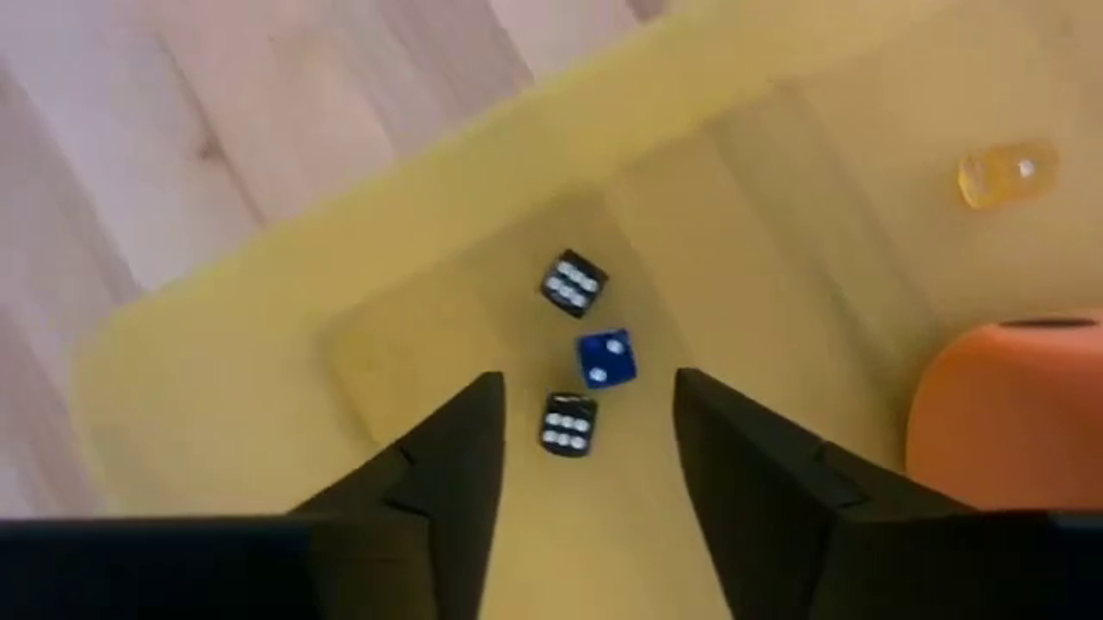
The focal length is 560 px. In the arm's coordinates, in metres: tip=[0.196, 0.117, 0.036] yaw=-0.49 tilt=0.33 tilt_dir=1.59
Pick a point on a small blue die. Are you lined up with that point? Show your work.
Small blue die: at (605, 359)
Going straight down, the gripper lands at: (614, 366)
Offset right in the image ≈ -0.002 m
Offset up in the image ≈ 0.002 m
Image right, in the arm's axes = (cos(yaw), sin(yaw)) = (cos(-0.49), sin(-0.49)) = (0.882, -0.471)
Image up, in the arm's axes = (-sin(yaw), cos(yaw)) = (0.471, 0.882)
Move = offset right * image right + offset up * image up = -0.002 * (0.882, -0.471) + 0.002 * (0.471, 0.882) = (-0.001, 0.003) m
Goal = tip + move = (0.196, 0.117) + (-0.001, 0.003) = (0.195, 0.120) m
Length of the move = sqrt((-0.001)^2 + 0.003^2) = 0.003 m
Lined up (within 0.02 m)? 0.003 < 0.02, so yes
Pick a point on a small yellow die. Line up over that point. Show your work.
Small yellow die: at (1003, 176)
Going straight down, the gripper lands at: (614, 366)
Offset right in the image ≈ 0.092 m
Offset up in the image ≈ 0.048 m
Image right, in the arm's axes = (cos(yaw), sin(yaw)) = (cos(-0.49), sin(-0.49)) = (0.882, -0.471)
Image up, in the arm's axes = (-sin(yaw), cos(yaw)) = (0.471, 0.882)
Move = offset right * image right + offset up * image up = 0.092 * (0.882, -0.471) + 0.048 * (0.471, 0.882) = (0.104, -0.001) m
Goal = tip + move = (0.196, 0.117) + (0.104, -0.001) = (0.300, 0.116) m
Length of the move = sqrt(0.104^2 + (-0.001)^2) = 0.104 m
Lined up already (within 0.02 m)? 0.104 >= 0.02, so no
